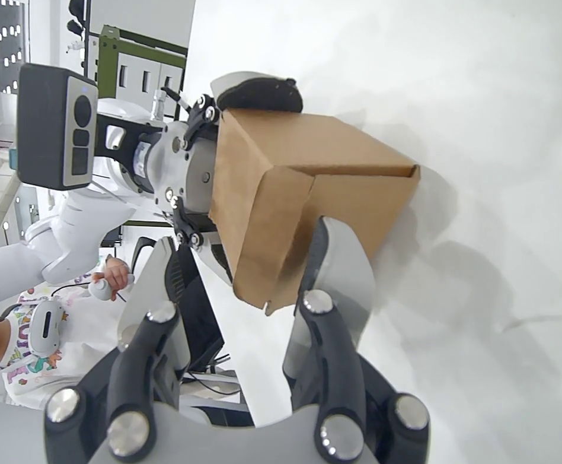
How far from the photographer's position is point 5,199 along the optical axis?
448.9 cm

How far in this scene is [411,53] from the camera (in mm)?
157

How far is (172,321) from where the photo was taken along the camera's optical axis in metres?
0.081

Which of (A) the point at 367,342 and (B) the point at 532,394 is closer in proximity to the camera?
(B) the point at 532,394

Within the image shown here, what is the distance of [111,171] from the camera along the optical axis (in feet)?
0.814

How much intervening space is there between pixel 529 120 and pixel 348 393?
0.415ft

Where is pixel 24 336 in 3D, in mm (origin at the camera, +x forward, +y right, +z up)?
(693, -717, -291)

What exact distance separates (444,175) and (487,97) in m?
0.037

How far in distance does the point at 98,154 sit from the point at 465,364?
0.273 m

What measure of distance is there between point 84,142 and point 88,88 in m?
0.033

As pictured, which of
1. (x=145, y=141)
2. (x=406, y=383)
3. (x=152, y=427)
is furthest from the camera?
(x=145, y=141)

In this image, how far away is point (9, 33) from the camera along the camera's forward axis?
393.8cm

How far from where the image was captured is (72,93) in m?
0.145

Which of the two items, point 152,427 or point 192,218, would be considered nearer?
point 152,427

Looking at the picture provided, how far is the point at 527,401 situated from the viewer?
11.4cm

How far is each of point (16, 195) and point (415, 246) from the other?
21.842ft

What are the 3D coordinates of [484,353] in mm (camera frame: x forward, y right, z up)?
(129, 92, -54)

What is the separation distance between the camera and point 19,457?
10.95 inches

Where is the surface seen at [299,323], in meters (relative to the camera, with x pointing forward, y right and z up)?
(0.084, 0.006, -0.026)

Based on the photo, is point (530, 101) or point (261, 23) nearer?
point (530, 101)

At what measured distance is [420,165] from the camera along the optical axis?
0.155m

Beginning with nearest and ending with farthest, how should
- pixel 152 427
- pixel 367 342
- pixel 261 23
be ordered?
pixel 152 427 < pixel 367 342 < pixel 261 23

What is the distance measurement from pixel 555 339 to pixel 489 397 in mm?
39
